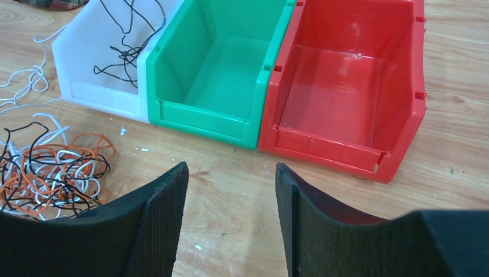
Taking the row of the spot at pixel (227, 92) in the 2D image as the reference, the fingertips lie below it.
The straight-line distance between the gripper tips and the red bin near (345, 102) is 19.2 centimeters.
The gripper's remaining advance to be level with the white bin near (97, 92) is 13.4 centimeters.
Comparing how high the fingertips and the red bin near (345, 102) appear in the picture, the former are lower.
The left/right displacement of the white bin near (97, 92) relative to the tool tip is 15.6 centimeters to the left.
